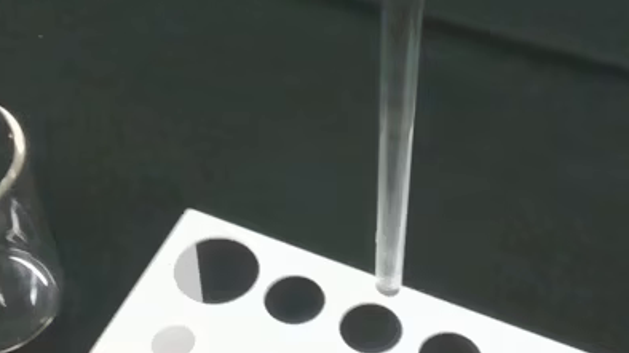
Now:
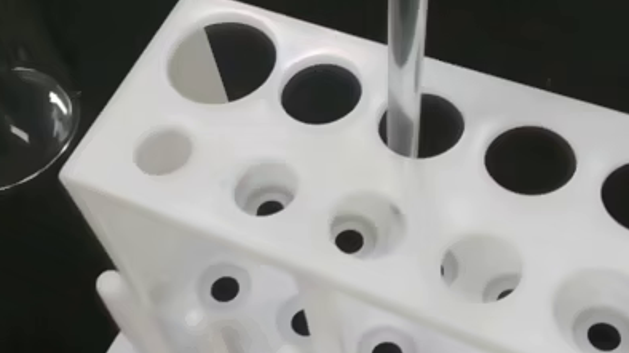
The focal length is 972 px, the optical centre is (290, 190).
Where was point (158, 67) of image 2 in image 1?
[169, 273]
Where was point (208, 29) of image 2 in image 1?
[200, 242]
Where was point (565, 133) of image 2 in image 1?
[473, 338]
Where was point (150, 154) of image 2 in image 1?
[159, 341]
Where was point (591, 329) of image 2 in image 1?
out of view
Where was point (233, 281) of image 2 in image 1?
out of view
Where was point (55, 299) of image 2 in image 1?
out of view
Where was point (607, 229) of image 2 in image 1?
out of view
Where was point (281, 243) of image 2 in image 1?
out of view
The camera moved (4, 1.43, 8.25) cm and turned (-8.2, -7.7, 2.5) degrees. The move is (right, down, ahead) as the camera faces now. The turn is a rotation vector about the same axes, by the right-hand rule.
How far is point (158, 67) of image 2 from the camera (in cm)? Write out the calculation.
Match in image 1: (169, 273)
Lens distortion: small
Corrected for the turn = (169, 273) rotated by (8.2, 7.7, -2.5) degrees = (301, 136)
Shift in x = 301 - 158 = 143 px
Pixels from centre = 301 - 290 = 11 px
Depth = (focal length × move right - pixels from centre × move ahead) / shift = (972 × 4 - 11 × 8.25) / 143 = (3888 - 90.75) / 143 = 3797.25 / 143 = 26.6 cm
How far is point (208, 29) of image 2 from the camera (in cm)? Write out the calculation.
Match in image 1: (200, 242)
Lens distortion: small
Corrected for the turn = (200, 242) rotated by (8.2, 7.7, -2.5) degrees = (330, 104)
Shift in x = 330 - 208 = 122 px
Pixels from centre = 330 - 290 = 40 px
Depth = (focal length × move right - pixels from centre × move ahead) / shift = (972 × 4 - 40 × 8.25) / 122 = (3888 - 330) / 122 = 3558 / 122 = 29.2 cm
